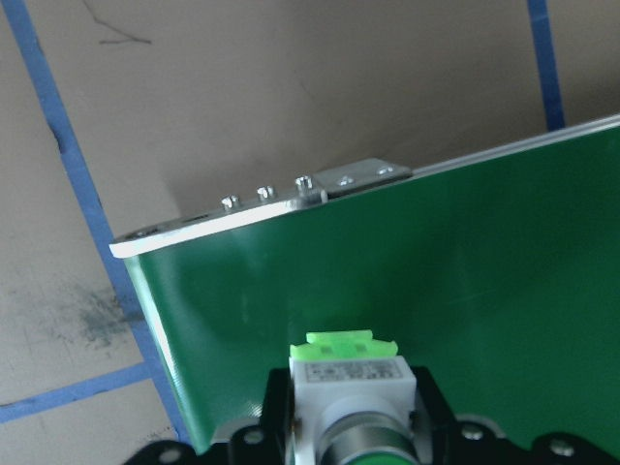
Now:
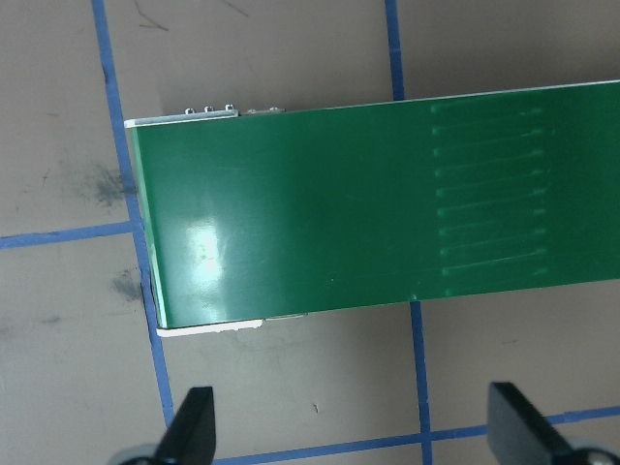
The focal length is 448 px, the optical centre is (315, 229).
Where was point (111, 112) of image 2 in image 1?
[81, 199]
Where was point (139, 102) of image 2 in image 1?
[123, 174]
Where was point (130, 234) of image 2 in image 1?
[149, 382]
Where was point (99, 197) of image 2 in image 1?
[88, 334]
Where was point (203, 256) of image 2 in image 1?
hidden
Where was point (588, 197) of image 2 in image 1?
out of view
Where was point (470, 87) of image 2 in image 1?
out of view
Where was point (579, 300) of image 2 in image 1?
out of view
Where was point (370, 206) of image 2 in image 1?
[575, 314]
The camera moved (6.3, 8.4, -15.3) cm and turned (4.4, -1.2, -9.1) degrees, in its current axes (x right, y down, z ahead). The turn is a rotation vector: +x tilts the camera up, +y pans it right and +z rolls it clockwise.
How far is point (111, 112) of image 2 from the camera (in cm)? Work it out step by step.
Match in image 1: (81, 199)
Lens distortion: small
Without the rotation = (81, 199) rotated by (-4.4, 1.2, 9.1) degrees = (99, 198)
Shift in y = 198 − 112 = 86 px
Pixels from centre = 198 − 229 = -31 px
Depth = (focal length × move down − pixels from centre × move ahead) ÷ shift = (448 × 8.4 − (-31) × (-15.3)) ÷ 86 = (3763.2 − 474.3) ÷ 86 = 3288.9 ÷ 86 = 38.2 cm
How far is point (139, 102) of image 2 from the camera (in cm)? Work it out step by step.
Match in image 1: (123, 174)
Lens distortion: small
Without the rotation = (123, 174) rotated by (-4.4, 1.2, 9.1) degrees = (144, 180)
Shift in y = 180 − 102 = 78 px
Pixels from centre = 180 − 229 = -49 px
Depth = (focal length × move down − pixels from centre × move ahead) ÷ shift = (448 × 8.4 − (-49) × (-15.3)) ÷ 78 = (3763.2 − 749.7) ÷ 78 = 3013.5 ÷ 78 = 38.6 cm
